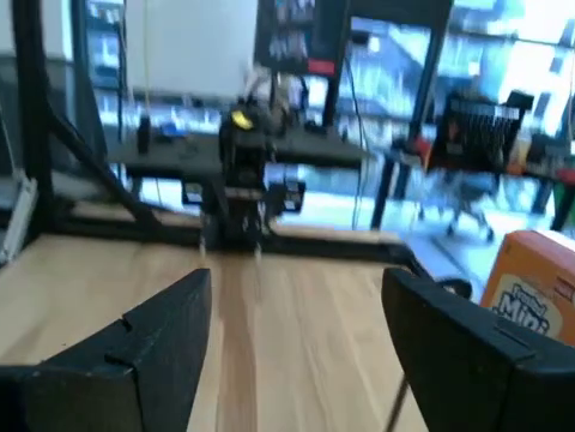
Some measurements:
additional distance the spot at column 474, row 240 beyond the spot at column 191, row 387 (cm)	332.1
the spot at column 25, row 126 camera range (cm)	64.4
depth of the spot at column 135, row 262 (cm)	68.0
farther of the spot at column 453, row 339 and the spot at column 382, row 48	spot at column 382, row 48
the spot at column 490, row 215 z-depth (cm)	358.7
distance between the spot at column 191, row 387 and the spot at column 453, row 339 (cm)	5.7
est. distance the spot at column 490, row 215 to the spot at column 25, row 126 (cm)	372.3
